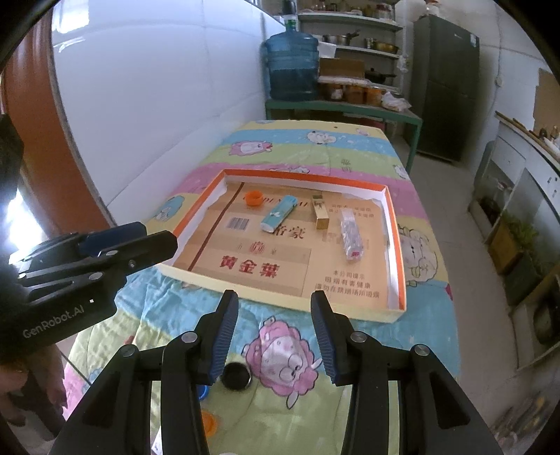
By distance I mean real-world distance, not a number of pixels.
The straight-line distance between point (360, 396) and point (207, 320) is 7.0 cm.
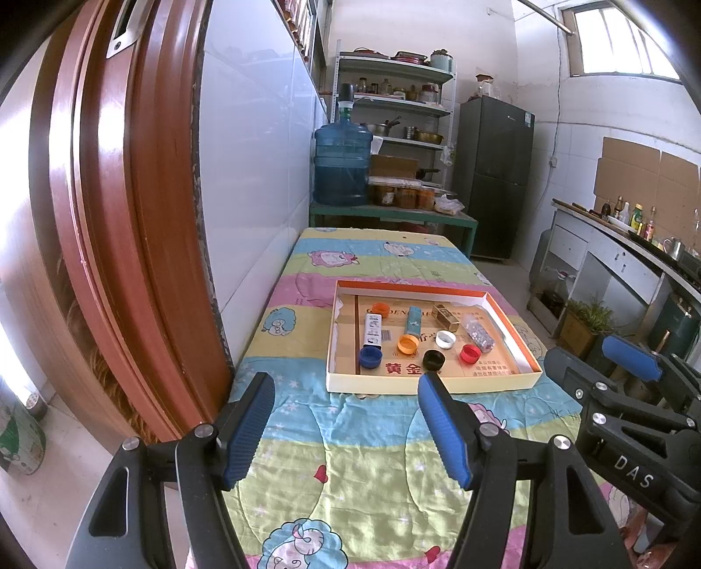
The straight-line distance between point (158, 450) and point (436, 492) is 24.0 cm.
